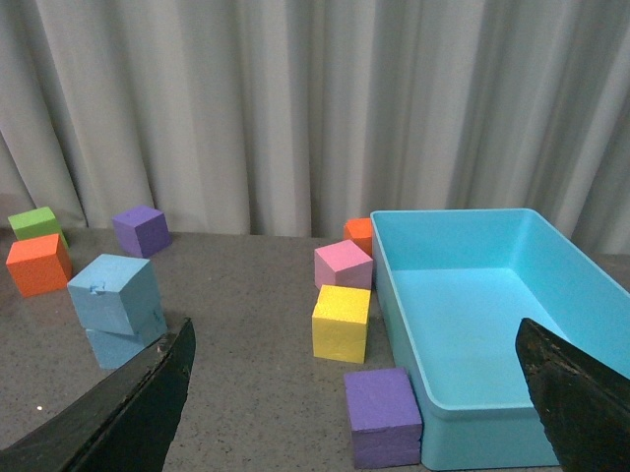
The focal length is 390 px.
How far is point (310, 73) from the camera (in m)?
0.599
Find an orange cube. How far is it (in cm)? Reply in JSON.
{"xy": [37, 261], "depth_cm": 54.4}
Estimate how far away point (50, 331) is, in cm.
49.4
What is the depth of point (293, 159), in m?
0.636
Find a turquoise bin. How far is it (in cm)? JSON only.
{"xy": [463, 272], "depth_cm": 60.0}
